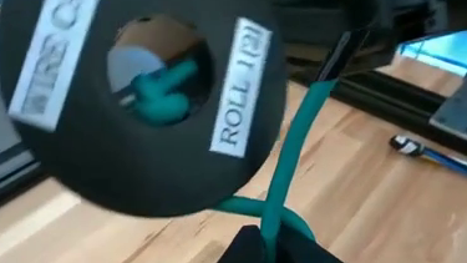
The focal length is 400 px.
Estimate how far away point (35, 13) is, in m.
0.08
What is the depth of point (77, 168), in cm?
8.4
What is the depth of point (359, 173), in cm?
44.3
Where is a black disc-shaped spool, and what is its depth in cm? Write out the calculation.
Pixel: (143, 168)
Edges: (87, 32), (272, 145)
Apparent size = sqrt((272 - 87)^2 + (145 - 32)^2) = 217 px
Real size ≈ 5.0 cm
Distance = focal length * real size / apparent size = 400 * 5.0 / 217 = 9.2 cm
